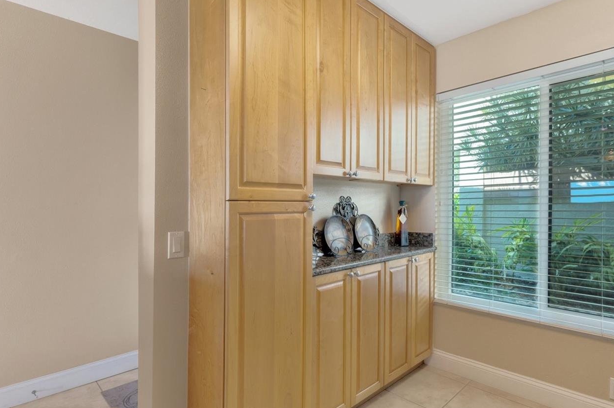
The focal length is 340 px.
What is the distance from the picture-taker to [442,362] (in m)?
2.68

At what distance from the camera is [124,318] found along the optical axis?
2.75m

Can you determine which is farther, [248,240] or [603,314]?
[603,314]

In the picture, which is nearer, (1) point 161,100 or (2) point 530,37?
(1) point 161,100

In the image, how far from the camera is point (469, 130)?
269 cm

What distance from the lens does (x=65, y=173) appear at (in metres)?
2.49

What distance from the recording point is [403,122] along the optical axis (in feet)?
8.35

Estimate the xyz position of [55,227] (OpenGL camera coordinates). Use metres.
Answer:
(-1.84, -0.18, -2.43)

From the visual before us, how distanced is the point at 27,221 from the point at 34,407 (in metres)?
1.24

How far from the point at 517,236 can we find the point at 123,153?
3.11 m

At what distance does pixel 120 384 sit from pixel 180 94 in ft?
7.29

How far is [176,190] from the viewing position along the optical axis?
5.29 feet

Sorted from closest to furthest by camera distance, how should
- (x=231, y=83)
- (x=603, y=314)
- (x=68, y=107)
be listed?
1. (x=231, y=83)
2. (x=603, y=314)
3. (x=68, y=107)

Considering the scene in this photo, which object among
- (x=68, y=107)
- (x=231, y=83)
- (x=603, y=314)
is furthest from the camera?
(x=68, y=107)

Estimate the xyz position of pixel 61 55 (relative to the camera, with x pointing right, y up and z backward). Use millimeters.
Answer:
(-1801, 1088, -2479)

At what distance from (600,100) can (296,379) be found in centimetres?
247

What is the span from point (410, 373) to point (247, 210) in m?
2.05

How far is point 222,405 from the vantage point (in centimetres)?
137

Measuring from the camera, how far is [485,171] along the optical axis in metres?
2.59

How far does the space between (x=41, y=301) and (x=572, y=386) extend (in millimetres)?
3599

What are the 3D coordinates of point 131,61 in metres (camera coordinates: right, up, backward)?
(-1.46, 1.18, -2.81)

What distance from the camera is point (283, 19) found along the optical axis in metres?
1.60

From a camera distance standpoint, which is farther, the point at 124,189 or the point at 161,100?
the point at 124,189
